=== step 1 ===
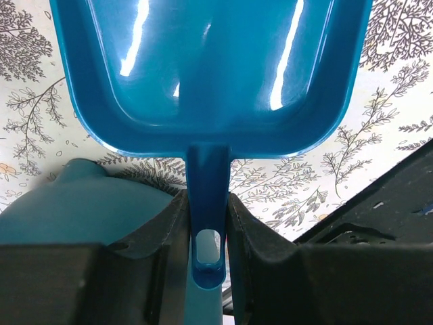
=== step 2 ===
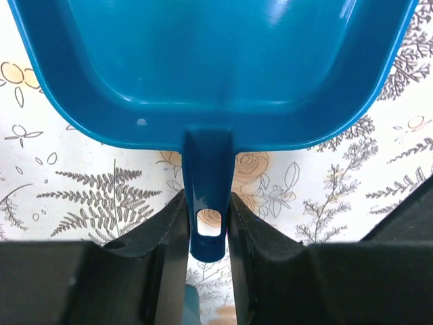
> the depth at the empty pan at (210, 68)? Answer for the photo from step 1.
13.1 cm
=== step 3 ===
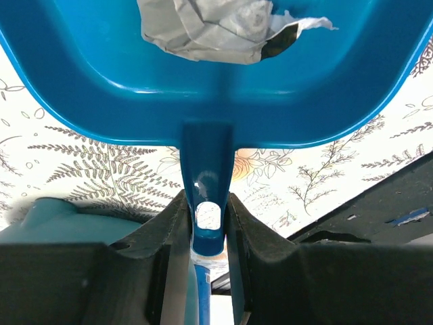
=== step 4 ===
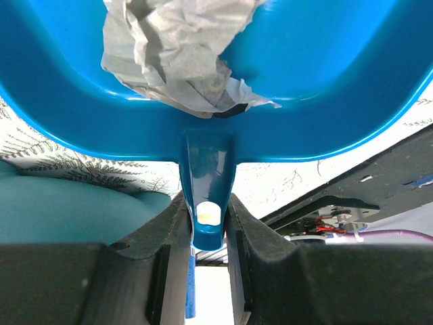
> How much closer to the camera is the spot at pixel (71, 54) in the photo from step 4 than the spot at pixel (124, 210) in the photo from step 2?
8.7 cm
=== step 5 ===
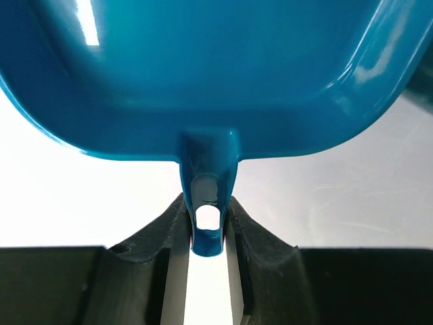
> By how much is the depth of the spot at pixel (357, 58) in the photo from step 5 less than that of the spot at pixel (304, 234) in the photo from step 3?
20.0 cm
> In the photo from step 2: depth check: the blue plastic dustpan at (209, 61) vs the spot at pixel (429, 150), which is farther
the spot at pixel (429, 150)
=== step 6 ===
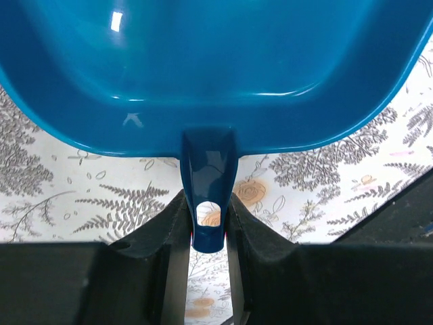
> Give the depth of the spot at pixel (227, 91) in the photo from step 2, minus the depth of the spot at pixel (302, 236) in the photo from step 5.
-15.1 cm
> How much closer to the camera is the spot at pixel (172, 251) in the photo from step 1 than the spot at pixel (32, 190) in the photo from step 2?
8.2 cm
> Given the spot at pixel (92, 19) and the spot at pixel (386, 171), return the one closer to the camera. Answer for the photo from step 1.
the spot at pixel (92, 19)
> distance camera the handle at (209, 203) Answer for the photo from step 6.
11.7 cm
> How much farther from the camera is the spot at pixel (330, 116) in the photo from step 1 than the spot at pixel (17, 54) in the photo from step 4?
3.9 cm
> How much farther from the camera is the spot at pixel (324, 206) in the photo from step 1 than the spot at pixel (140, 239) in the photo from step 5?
17.2 cm
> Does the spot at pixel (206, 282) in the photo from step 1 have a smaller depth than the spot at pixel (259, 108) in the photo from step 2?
no
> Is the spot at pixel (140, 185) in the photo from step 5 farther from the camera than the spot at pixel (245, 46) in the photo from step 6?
yes
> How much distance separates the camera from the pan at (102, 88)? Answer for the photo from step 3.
10.7 cm
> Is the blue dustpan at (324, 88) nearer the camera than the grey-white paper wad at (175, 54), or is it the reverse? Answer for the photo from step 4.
the grey-white paper wad
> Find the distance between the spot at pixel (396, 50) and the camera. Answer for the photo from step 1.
13.9 cm
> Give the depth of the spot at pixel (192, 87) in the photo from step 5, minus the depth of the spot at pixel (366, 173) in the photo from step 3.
-8.0 cm
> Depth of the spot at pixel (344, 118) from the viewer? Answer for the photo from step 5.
8.8 cm
